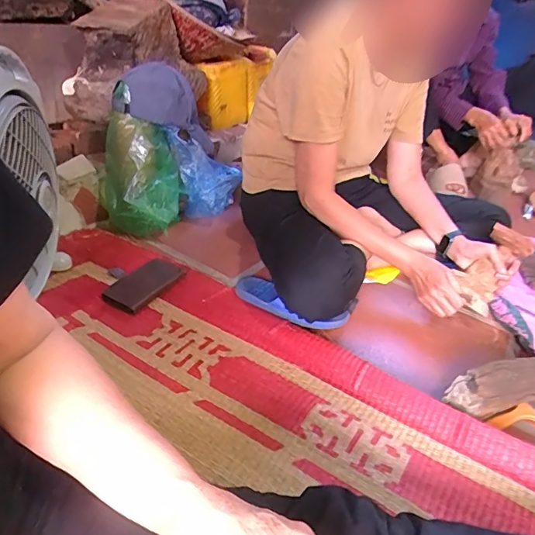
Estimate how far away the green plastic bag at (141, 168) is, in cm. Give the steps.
Opposite edges: (124, 81), (117, 230)
True size ≈ 32.7 cm
Size in the image = √((124 - 117)² + (230 - 81)²) = 149 px
Focal length ≈ 440 px
Distance from the camera = focal length × true size / size in the image = 440 × 32.7 / 149 = 96.6 cm
